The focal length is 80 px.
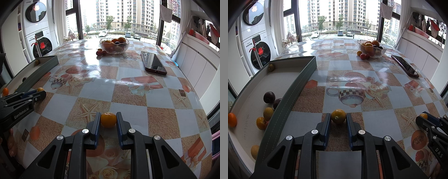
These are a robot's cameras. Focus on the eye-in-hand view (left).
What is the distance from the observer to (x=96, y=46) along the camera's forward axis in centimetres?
38.9

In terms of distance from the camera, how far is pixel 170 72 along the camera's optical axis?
223 mm

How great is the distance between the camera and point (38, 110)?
0.14 meters

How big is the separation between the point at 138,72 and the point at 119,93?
0.10m

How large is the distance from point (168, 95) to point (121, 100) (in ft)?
0.37

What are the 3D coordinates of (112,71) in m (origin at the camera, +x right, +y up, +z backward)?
(0.014, 0.061, -0.219)

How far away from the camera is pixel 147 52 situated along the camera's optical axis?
12.38 inches

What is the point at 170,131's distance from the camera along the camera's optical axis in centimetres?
10.2

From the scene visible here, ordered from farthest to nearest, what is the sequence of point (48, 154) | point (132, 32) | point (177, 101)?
point (132, 32) → point (177, 101) → point (48, 154)

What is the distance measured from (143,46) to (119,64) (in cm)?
30.4

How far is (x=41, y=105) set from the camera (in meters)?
0.14

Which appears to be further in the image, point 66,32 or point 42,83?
point 66,32

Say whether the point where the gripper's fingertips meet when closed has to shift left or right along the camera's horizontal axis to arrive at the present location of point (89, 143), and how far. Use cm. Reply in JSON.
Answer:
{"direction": "left", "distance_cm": 1.7}

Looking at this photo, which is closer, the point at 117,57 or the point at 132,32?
the point at 117,57

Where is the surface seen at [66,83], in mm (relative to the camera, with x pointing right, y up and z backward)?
(-102, 27, -191)

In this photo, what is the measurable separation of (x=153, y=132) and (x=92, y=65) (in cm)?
22.8

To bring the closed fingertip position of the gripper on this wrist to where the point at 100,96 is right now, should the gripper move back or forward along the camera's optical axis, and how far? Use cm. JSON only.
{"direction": "forward", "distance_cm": 3.0}

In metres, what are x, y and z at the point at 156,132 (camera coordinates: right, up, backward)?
(0.076, -0.059, -0.106)

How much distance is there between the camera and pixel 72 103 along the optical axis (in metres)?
0.15

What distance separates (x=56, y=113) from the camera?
0.437ft

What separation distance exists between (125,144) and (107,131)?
0.05m

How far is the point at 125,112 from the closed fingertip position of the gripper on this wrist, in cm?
2.9

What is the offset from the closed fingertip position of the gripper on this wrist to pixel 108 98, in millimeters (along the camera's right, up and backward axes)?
(0, 29, -27)

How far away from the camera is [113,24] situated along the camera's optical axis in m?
2.29

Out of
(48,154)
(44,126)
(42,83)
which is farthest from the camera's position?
(42,83)

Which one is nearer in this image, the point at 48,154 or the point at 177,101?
the point at 48,154

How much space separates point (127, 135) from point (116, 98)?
0.09 meters
